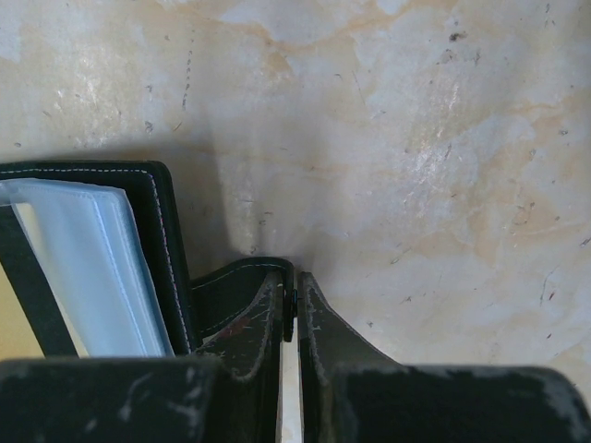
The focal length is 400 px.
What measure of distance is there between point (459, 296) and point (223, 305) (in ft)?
0.292

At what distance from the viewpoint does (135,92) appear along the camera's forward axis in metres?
0.129

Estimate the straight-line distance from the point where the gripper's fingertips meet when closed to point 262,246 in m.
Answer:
0.017

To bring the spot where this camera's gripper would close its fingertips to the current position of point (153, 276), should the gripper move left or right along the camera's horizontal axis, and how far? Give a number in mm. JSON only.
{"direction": "left", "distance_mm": 43}

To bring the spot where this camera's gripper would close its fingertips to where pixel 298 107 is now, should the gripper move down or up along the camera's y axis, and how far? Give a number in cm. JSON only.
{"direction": "up", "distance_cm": 5.8}

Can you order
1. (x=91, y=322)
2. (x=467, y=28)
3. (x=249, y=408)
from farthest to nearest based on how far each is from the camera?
(x=91, y=322)
(x=467, y=28)
(x=249, y=408)

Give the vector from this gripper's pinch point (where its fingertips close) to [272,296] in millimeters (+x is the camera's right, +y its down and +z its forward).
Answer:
(-6, 0, -36)

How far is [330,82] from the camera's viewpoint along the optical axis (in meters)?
0.124

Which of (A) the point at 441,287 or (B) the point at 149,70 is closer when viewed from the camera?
(B) the point at 149,70

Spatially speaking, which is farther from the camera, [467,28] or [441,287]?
[441,287]

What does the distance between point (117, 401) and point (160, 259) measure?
0.095 m

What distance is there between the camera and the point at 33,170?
0.135m

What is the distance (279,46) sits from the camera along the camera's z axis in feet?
0.397

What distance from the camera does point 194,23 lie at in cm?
12.0

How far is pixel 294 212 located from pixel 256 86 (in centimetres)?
4.4

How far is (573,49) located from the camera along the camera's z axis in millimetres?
115

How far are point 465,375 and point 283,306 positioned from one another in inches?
3.26

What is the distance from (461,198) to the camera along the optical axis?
135mm

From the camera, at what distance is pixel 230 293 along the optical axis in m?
0.150

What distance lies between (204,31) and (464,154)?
0.297 feet

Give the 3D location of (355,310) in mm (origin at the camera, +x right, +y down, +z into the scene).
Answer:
(24, 35, 155)

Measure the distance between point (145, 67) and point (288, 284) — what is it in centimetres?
8.3

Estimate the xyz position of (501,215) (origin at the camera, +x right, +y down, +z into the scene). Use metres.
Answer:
(0.072, -0.002, 0.136)

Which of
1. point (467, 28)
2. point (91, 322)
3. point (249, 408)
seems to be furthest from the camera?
point (91, 322)

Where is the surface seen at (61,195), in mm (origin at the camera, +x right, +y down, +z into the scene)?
(-70, -8, 121)

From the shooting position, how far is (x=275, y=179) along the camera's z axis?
137mm
